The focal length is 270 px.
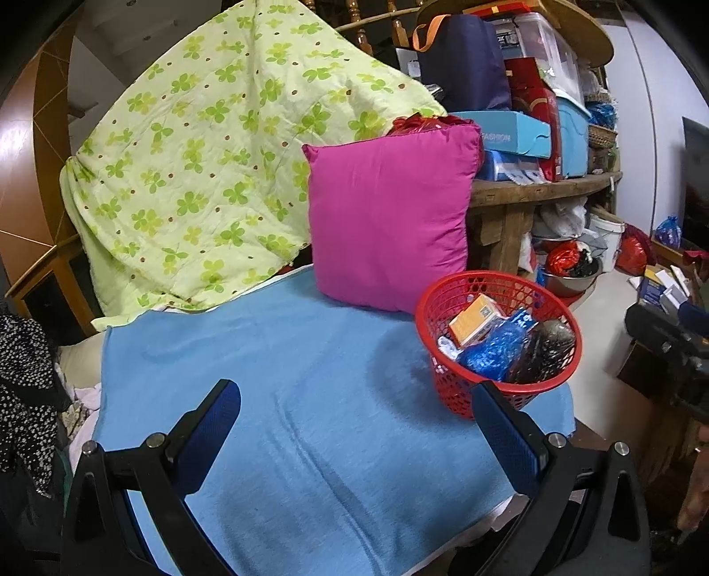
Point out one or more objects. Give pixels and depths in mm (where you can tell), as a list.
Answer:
- blue towel [275, 398]: 428 mm
- blue plastic bag [492, 352]: 268 mm
- red mesh basket [448, 363]
- green flowered quilt [212, 177]: 863 mm
- pink cushion [390, 221]: 452 mm
- orange carton [477, 319]: 377 mm

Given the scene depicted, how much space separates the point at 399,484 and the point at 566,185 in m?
0.948

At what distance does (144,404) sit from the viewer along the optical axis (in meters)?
0.446

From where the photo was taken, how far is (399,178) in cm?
42.2

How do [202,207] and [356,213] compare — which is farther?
[202,207]

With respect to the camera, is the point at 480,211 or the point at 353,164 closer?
the point at 353,164

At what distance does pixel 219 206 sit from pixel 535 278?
1.302m

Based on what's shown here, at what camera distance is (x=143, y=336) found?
1.927 ft

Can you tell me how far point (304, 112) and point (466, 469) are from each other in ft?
2.978

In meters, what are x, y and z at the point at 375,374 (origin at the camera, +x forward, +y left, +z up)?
(0.446, -0.035, -0.118)

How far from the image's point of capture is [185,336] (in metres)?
0.636

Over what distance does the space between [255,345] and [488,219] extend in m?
0.597

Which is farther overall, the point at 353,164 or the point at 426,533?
the point at 353,164

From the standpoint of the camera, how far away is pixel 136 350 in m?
0.560

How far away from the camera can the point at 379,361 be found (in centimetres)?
47.0

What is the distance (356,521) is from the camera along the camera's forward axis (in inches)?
9.74

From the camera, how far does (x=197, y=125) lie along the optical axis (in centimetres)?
75.4

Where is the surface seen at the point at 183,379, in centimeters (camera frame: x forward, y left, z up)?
(50.3, 38.0, -16.7)
